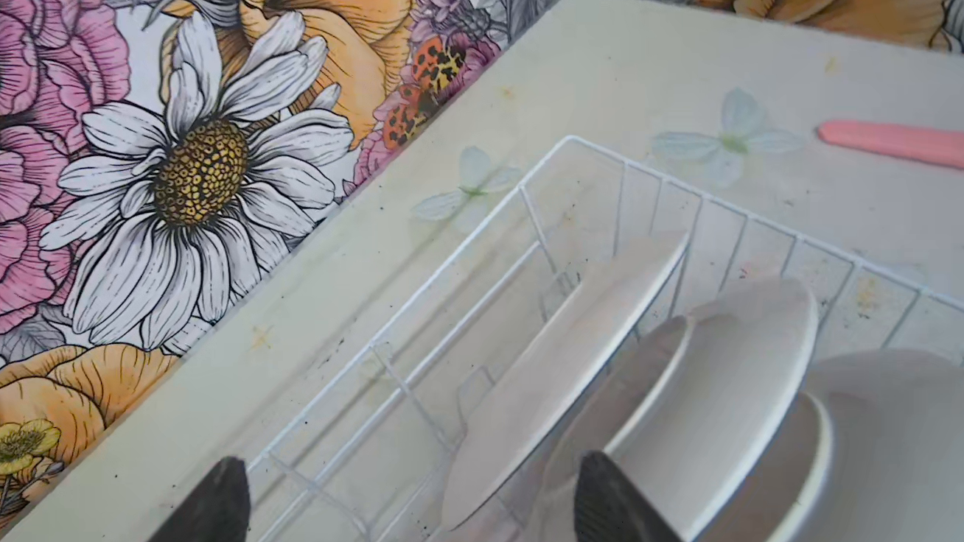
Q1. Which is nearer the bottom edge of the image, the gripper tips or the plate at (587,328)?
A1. The gripper tips are closer to the bottom edge than the plate at (587,328).

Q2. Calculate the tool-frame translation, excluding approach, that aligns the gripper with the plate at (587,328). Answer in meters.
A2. Go 0.079 m to the right and 0.058 m down.

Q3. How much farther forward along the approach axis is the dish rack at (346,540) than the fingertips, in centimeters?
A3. It's 15.4 cm.

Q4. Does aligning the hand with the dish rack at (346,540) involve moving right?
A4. No

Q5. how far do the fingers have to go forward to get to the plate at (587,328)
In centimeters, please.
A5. Estimated 11.3 cm.

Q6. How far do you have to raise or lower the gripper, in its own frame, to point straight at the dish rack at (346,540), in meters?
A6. Go 0.270 m down.

